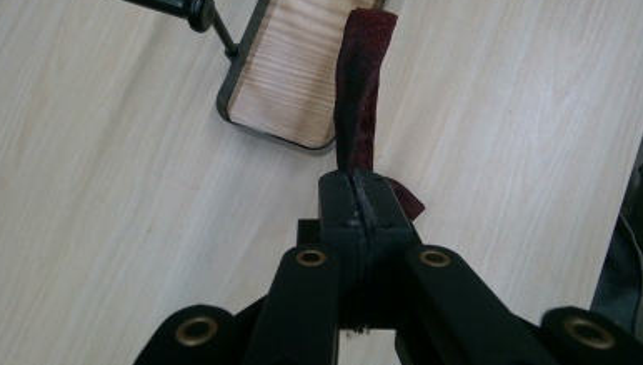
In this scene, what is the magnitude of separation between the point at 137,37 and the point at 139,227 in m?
0.170

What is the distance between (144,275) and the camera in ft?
0.969

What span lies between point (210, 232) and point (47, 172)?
157 mm

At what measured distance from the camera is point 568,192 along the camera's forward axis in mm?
284

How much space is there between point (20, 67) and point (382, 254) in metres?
0.396

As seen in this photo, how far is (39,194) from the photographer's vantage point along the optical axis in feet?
1.015

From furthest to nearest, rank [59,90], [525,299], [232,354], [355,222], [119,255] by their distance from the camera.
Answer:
[59,90], [119,255], [525,299], [355,222], [232,354]

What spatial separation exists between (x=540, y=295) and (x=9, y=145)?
0.463 meters

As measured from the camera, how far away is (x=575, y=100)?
29.1cm

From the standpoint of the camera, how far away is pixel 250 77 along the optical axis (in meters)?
0.301

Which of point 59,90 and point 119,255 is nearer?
point 119,255

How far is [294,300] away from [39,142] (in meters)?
0.357

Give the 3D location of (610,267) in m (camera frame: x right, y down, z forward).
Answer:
(0.259, 0.076, 0.325)

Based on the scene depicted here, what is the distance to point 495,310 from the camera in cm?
5.9

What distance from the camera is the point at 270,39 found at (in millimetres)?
305

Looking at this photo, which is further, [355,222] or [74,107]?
[74,107]

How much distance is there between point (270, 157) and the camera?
0.987ft

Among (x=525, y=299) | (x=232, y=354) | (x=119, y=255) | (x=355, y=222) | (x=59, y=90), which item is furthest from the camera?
(x=59, y=90)

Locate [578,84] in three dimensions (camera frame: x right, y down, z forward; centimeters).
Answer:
(21.0, -8.0, 29.3)

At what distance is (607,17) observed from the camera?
29.7 centimetres

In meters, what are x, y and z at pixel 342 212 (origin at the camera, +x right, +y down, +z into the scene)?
(0.005, 0.008, 0.092)

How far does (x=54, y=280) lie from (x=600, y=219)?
44.5 centimetres

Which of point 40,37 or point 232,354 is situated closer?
point 232,354
